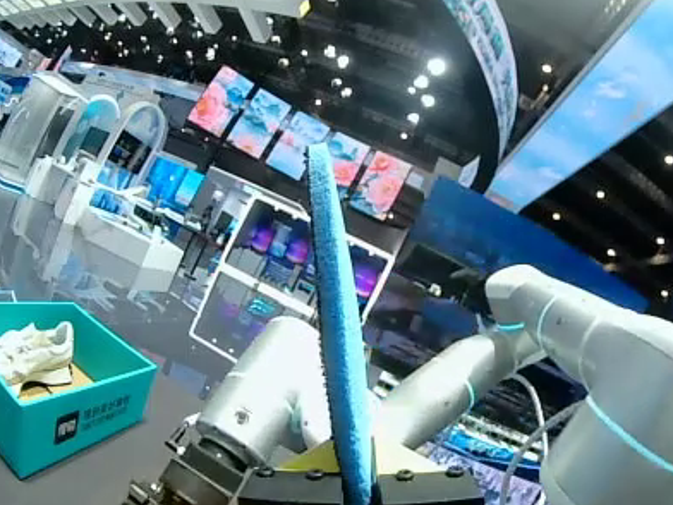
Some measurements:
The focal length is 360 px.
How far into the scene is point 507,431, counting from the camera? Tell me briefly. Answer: About 6.7 feet.
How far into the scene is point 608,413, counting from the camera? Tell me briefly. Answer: About 0.6 feet.
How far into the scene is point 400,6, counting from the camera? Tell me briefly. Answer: About 12.8 feet.
